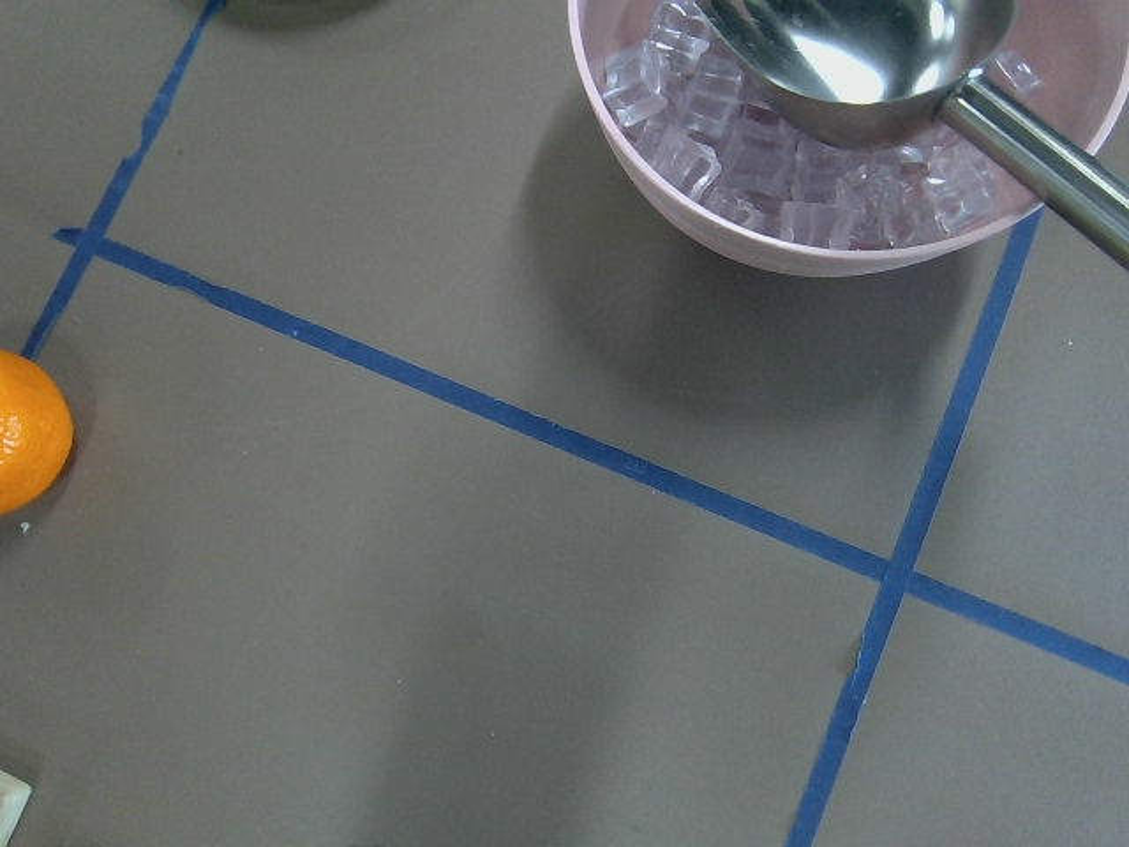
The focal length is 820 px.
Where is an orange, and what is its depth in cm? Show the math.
Pixel: (37, 431)
Edge pixels: (37, 366), (37, 496)
Size in pixels = 496 − 366 = 130 px
Real size ≈ 5.7 cm
Distance = focal length × real size / size in pixels = 820 × 5.7 / 130 = 36.0 cm
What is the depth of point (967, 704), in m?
0.34
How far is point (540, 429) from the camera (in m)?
0.36
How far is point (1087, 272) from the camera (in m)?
0.36
